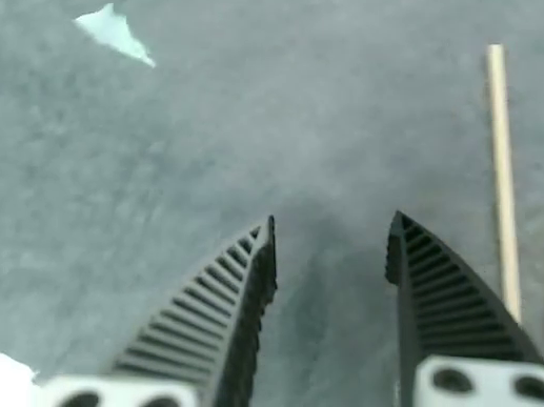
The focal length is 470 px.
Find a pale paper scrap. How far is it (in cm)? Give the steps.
Location: (114, 35)
Edges: (93, 12), (154, 66)
Size in pixels = √((154 - 93)² + (66 - 12)²) = 81 px
True size ≈ 3.3 cm
Depth = focal length · true size / size in pixels = 470 · 3.3 / 81 = 19.1 cm
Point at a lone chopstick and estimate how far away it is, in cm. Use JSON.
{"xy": [503, 165], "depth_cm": 20.4}
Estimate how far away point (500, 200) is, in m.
0.200
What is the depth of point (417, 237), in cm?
12.2
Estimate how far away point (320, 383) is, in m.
0.168
